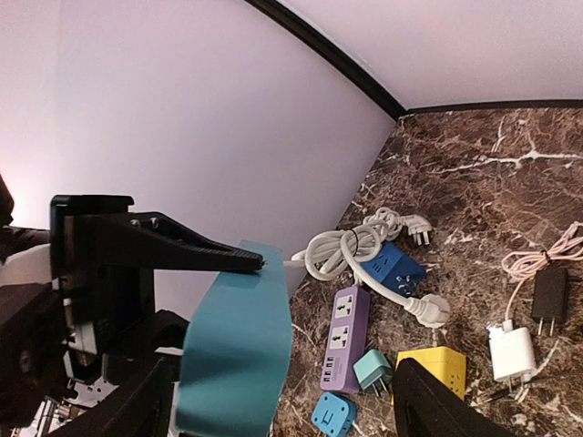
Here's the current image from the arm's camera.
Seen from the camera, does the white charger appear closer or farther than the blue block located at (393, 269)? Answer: Closer.
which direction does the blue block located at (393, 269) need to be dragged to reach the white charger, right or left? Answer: Right.
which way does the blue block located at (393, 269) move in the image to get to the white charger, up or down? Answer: Down.
